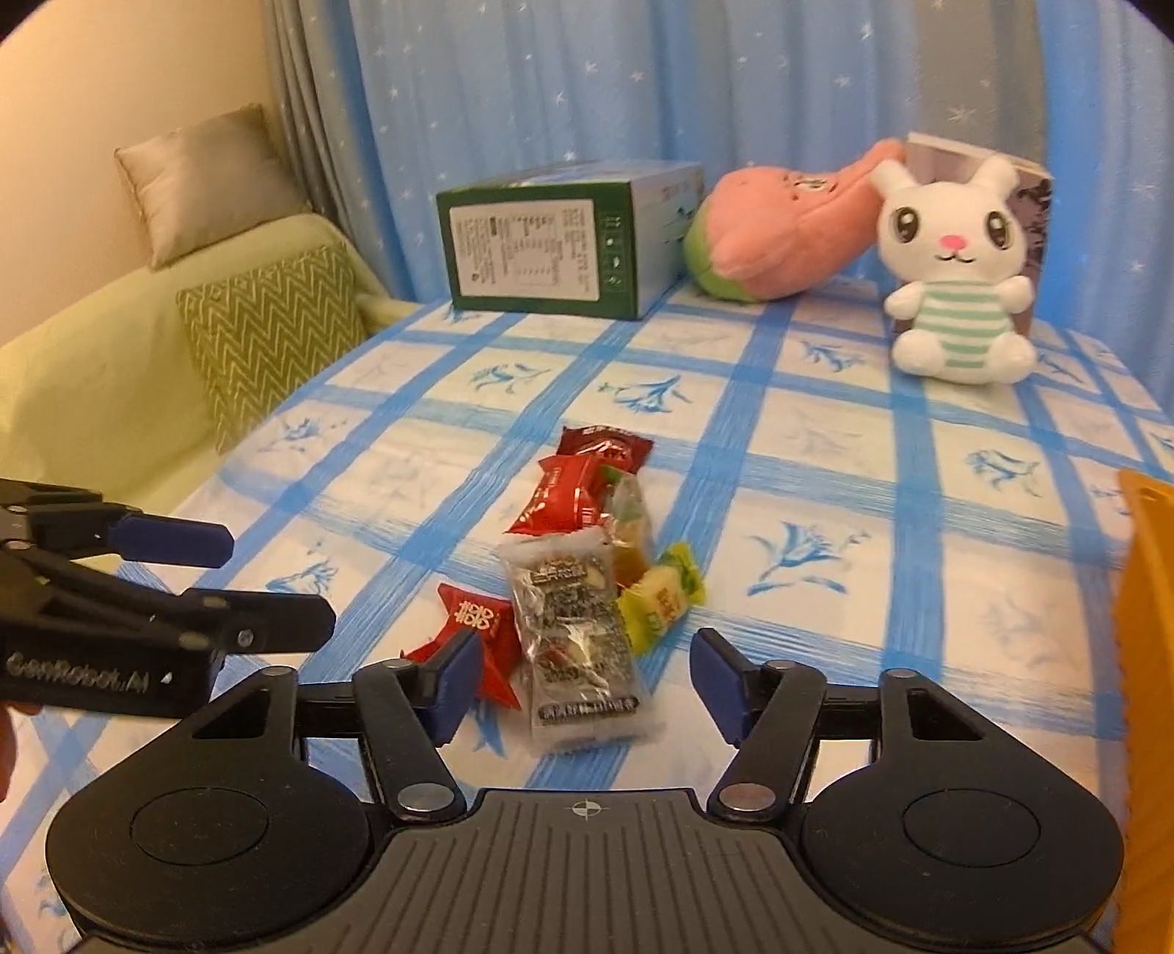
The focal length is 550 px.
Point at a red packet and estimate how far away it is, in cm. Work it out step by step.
Position in the image: (621, 448)
Edge pixels: (562, 434), (647, 456)
Size in the image = √((647 - 562)² + (456 - 434)²) = 88 px
Real size ≈ 5.2 cm
Distance = focal length × real size / size in the image = 550 × 5.2 / 88 = 32.5 cm
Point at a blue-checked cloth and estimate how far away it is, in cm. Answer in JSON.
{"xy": [870, 518], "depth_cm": 26.2}
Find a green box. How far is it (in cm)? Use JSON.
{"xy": [585, 236], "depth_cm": 43.8}
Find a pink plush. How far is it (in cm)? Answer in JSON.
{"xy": [776, 233], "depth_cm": 41.4}
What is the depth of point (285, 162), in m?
1.12
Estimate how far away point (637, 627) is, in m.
0.21
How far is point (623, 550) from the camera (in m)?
0.22
